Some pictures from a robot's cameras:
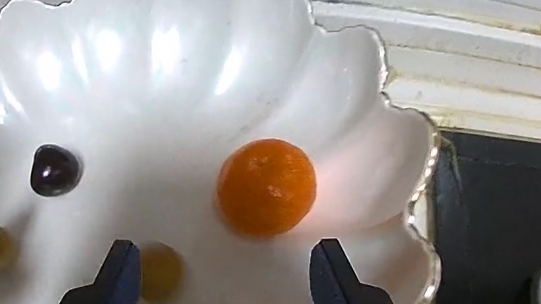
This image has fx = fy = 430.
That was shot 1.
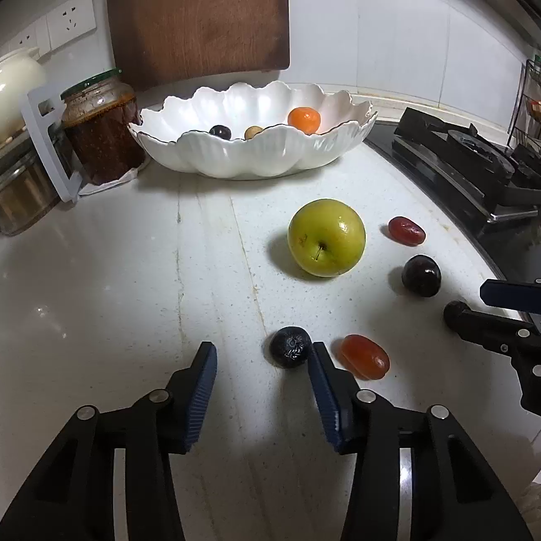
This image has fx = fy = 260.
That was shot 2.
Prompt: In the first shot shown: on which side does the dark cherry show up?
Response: left

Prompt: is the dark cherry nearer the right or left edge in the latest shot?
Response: right

